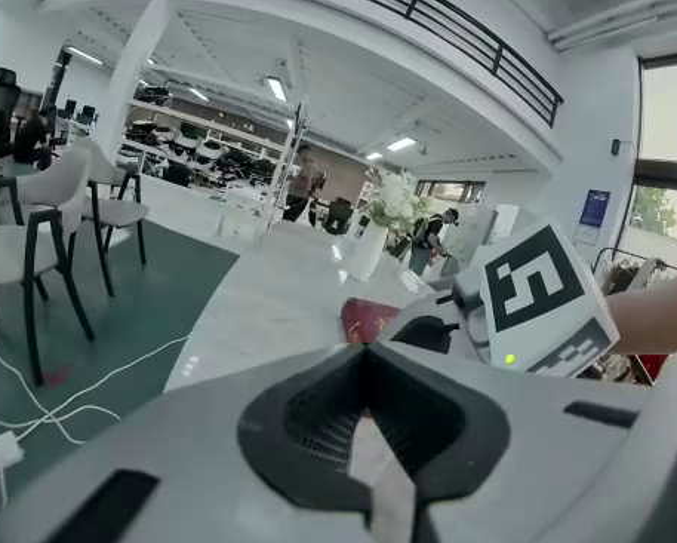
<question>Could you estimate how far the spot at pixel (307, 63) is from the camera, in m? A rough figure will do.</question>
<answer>2.5 meters</answer>
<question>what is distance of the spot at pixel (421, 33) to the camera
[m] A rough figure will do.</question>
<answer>1.4 meters</answer>
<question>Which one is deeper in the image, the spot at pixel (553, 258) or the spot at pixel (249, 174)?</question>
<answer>the spot at pixel (249, 174)</answer>
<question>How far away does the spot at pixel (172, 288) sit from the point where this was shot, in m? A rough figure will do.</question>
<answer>1.4 meters</answer>
